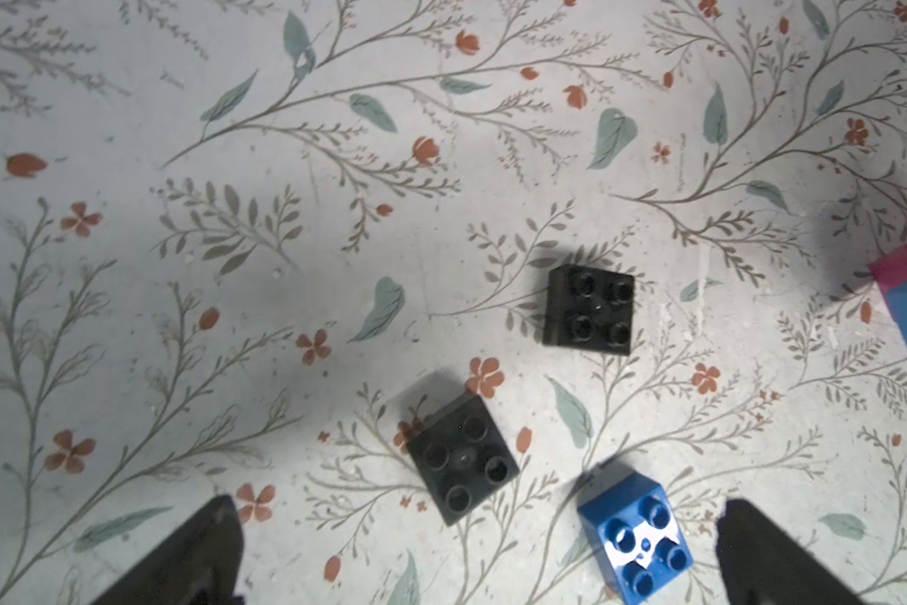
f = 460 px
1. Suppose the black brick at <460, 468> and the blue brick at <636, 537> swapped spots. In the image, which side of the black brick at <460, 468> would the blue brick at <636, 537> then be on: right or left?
left
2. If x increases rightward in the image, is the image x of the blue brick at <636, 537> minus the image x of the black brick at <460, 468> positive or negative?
positive
